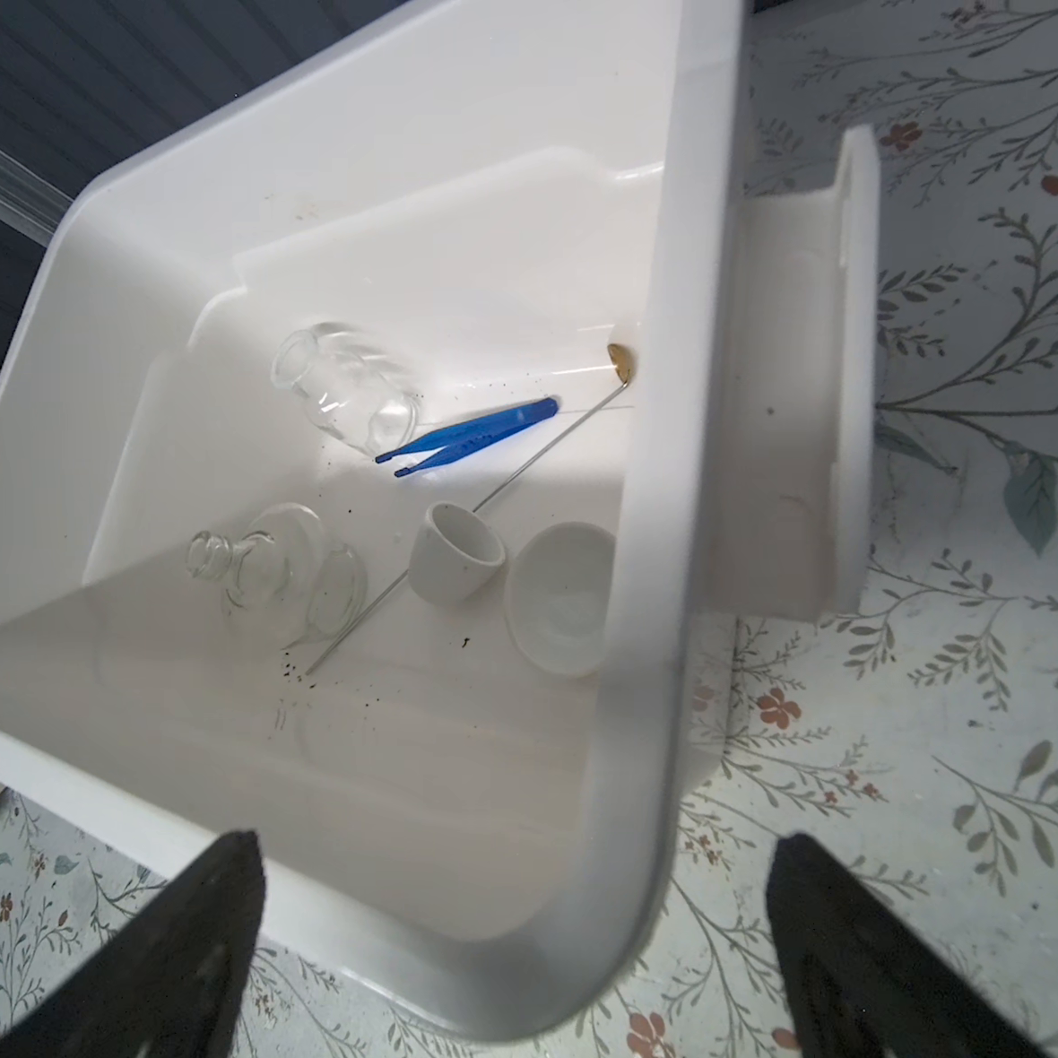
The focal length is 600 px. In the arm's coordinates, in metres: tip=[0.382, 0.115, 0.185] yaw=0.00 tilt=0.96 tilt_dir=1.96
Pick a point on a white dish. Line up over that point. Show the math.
White dish: pixel (550, 629)
Spot straight below the gripper: (722, 818)
Gap right in the image ≈ -0.071 m
Gap up in the image ≈ 0.078 m
Image right, in the arm's axes = (cos(yaw), sin(yaw)) = (cos(0.00), sin(0.00)) = (1.000, 0.000)
Image up, in the arm's axes = (-sin(yaw), cos(yaw)) = (0.000, 1.000)
Move = gap right · image right + gap up · image up = -0.071 · (1.000, 0.000) + 0.078 · (0.000, 1.000) = (-0.071, 0.078) m
Goal = tip + move = (0.382, 0.115) + (-0.071, 0.078) = (0.311, 0.193) m
Distance to move = √((-0.071)² + 0.078²) = 0.105 m
Already lined up (within 0.02 m)? 0.105 ≥ 0.02, so no
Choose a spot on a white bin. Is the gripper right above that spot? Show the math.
White bin: pixel (472, 188)
Spot straight below the gripper: (722, 818)
Gap right in the image ≈ -0.042 m
Gap up in the image ≈ 0.212 m
Image right, in the arm's axes = (cos(yaw), sin(yaw)) = (cos(0.00), sin(0.00)) = (1.000, 0.000)
Image up, in the arm's axes = (-sin(yaw), cos(yaw)) = (0.000, 1.000)
Move = gap right · image right + gap up · image up = -0.042 · (1.000, 0.000) + 0.212 · (0.000, 1.000) = (-0.042, 0.212) m
Goal = tip + move = (0.382, 0.115) + (-0.042, 0.212) = (0.340, 0.327) m
Distance to move = √((-0.042)² + 0.212²) = 0.216 m
Lined up (within 0.02 m)? 0.216 ≥ 0.02, so no
